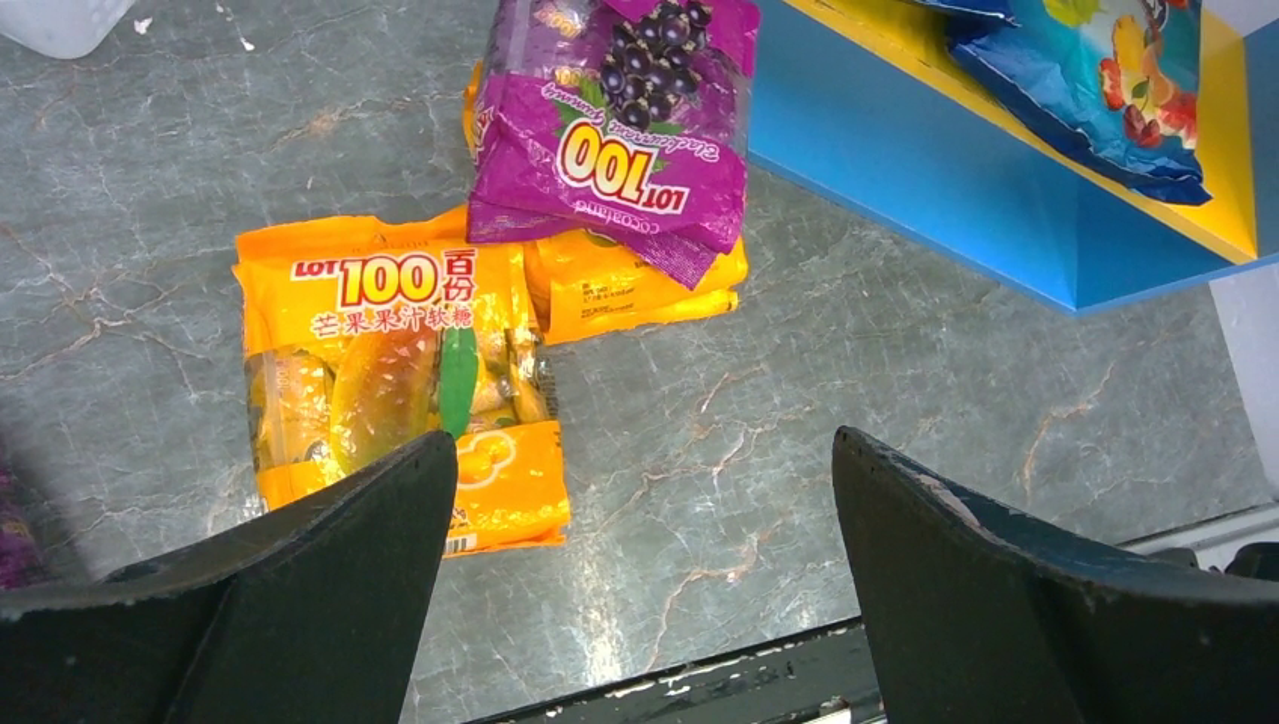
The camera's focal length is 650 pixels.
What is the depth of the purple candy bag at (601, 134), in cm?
30.9
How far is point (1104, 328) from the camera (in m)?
0.60
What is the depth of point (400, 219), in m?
0.37
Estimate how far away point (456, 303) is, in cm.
30.8
